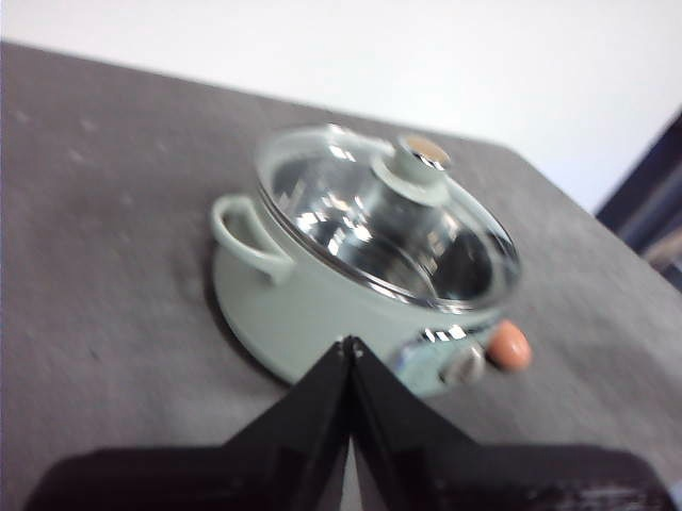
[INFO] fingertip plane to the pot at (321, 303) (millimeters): 172
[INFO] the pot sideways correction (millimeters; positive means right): -18
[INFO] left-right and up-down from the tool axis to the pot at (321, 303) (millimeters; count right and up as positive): -18, -69
